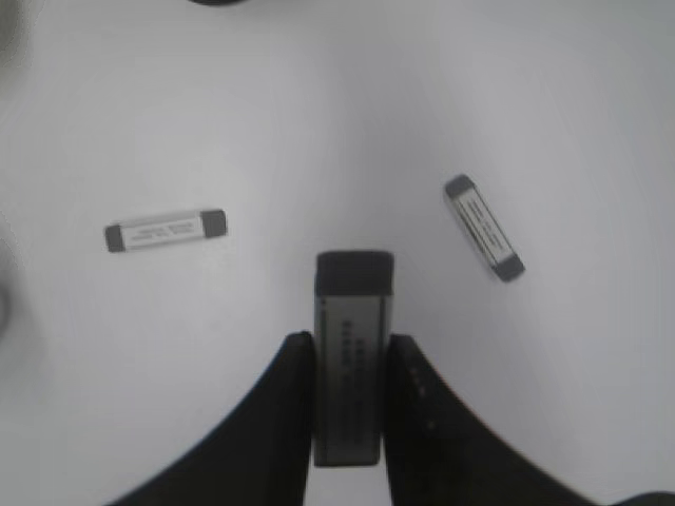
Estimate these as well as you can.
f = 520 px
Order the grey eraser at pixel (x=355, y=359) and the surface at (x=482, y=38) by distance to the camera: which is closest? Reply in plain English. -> Of the two, the grey eraser at pixel (x=355, y=359) and the surface at (x=482, y=38), the one nearest the camera is the grey eraser at pixel (x=355, y=359).
